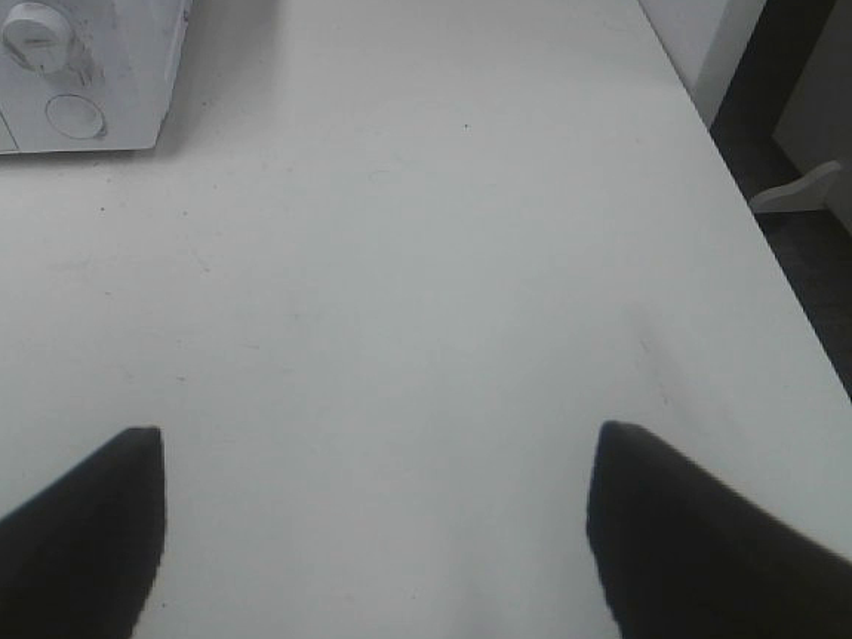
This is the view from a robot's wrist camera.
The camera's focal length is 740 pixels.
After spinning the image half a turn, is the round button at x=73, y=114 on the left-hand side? no
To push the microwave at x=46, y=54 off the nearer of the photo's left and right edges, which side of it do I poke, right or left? right
